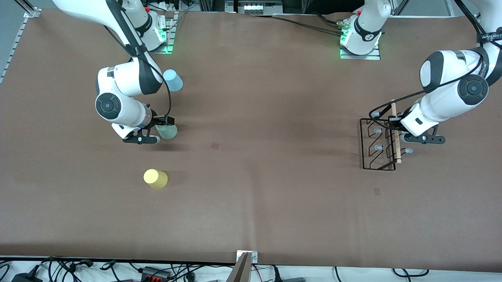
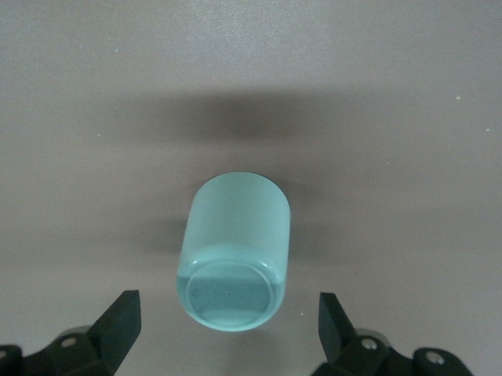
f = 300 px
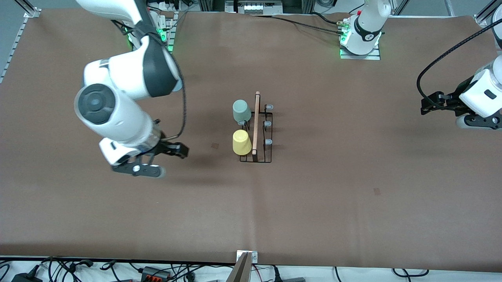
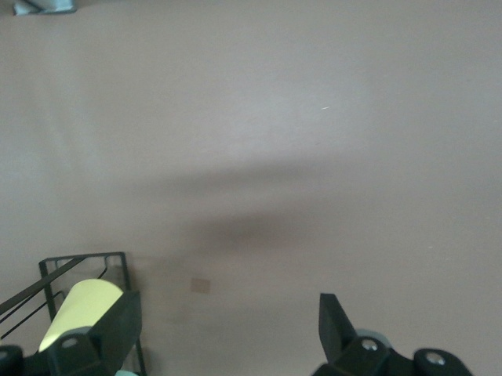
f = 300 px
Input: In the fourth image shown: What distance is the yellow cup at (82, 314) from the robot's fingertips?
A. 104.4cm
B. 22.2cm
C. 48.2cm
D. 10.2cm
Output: B
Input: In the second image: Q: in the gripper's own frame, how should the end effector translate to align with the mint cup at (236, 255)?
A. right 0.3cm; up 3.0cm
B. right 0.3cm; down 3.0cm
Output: A
